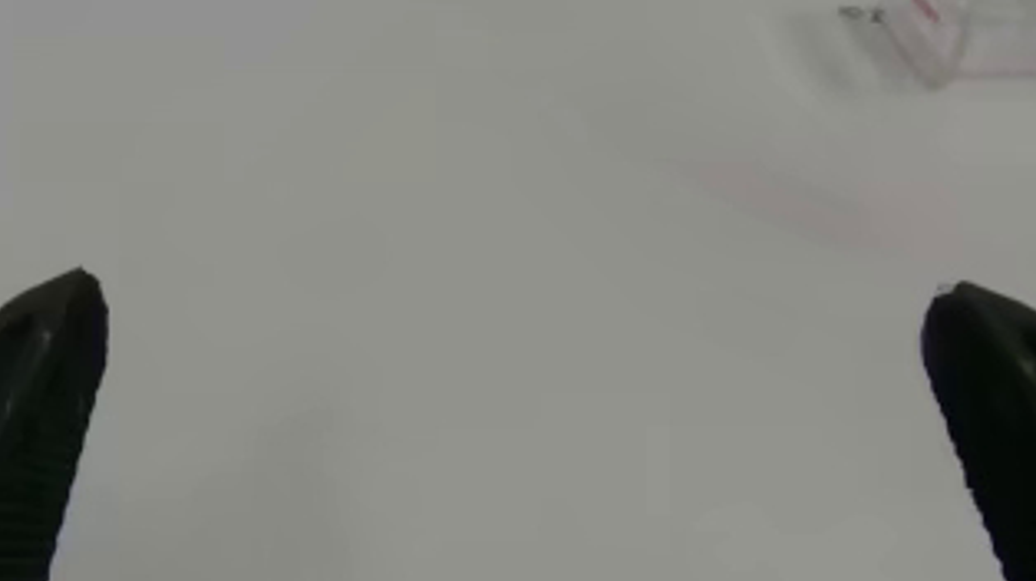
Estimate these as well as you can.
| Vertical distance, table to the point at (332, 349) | 0.0cm |
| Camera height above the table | 23.7cm |
